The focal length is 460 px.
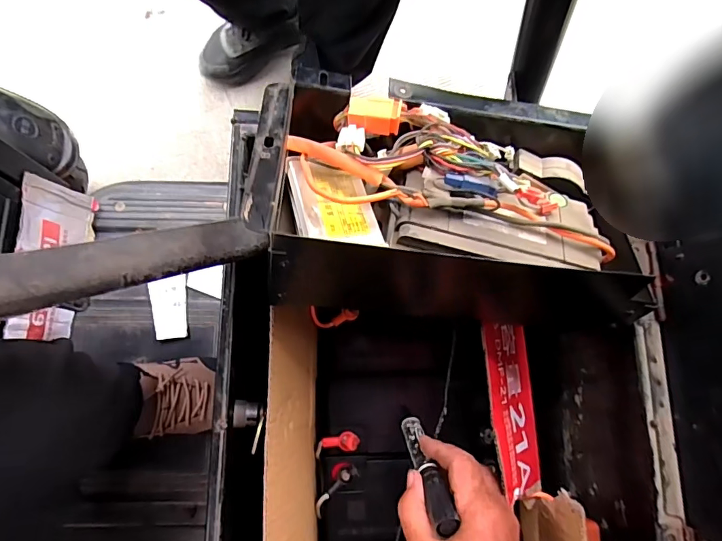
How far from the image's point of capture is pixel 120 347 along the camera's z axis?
25.07 inches

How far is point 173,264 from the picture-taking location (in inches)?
11.13

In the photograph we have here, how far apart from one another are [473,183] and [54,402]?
12.11 inches

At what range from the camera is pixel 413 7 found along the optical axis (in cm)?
101.5

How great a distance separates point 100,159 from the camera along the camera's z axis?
88.8cm

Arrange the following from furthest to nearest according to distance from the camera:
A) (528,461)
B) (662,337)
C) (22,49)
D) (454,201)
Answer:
(22,49) → (528,461) → (662,337) → (454,201)

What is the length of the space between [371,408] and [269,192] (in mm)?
275

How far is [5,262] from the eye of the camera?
8.86 inches

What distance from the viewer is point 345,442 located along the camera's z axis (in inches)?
17.26

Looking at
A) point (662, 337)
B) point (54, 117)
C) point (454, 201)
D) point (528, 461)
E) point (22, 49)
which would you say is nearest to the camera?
point (454, 201)

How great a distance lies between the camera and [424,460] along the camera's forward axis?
15.01 inches

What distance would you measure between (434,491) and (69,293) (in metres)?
0.282

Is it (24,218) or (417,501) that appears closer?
(417,501)

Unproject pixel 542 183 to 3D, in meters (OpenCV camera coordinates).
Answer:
(0.142, -0.068, 0.359)

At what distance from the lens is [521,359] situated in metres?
0.439

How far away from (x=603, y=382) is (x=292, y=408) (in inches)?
11.10

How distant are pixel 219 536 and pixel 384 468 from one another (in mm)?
180

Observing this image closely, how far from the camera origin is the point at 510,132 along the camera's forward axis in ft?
1.228

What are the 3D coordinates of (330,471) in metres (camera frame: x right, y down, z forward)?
(-0.030, 0.194, 0.444)

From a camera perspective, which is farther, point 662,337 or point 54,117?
point 54,117

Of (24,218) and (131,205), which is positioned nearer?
(24,218)

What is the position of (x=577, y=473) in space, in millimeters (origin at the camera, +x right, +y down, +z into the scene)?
(207, 194, 440)

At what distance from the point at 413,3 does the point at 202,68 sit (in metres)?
0.478
